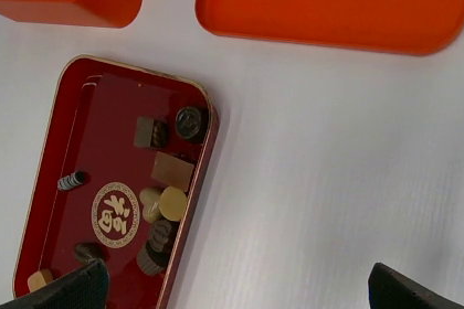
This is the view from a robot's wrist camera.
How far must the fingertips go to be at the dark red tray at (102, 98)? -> 28.1 cm
